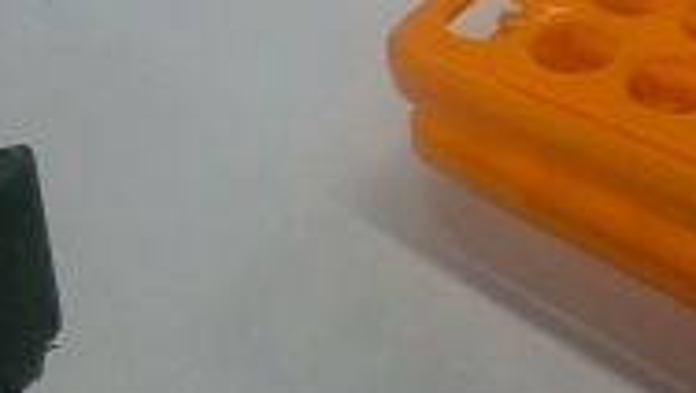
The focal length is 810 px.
The point at column 124, row 31 is at a depth of 28.4 centimeters.
Comparing the point at column 342, row 190 and the point at column 327, row 354, the more distant object is the point at column 342, row 190.
The point at column 305, row 283 is at a depth of 19.5 centimeters.
Seen from the camera, the point at column 275, row 61 lies at a depth of 25.8 centimeters.
